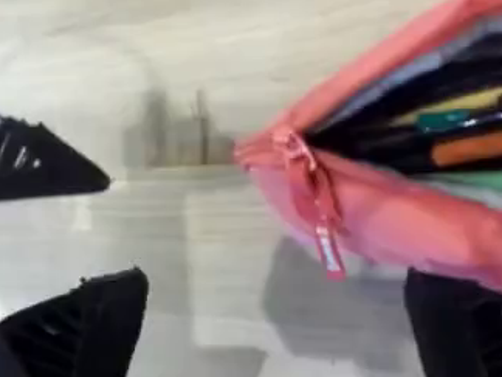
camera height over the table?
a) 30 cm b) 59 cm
a
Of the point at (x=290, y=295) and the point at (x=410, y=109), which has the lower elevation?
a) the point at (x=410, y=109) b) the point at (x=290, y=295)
b
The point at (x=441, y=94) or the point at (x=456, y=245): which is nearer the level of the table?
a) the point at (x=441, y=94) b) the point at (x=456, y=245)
a
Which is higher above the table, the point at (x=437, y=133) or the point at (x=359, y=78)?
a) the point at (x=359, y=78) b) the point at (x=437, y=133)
a
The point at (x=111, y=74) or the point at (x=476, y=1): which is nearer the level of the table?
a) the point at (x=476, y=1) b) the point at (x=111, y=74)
b
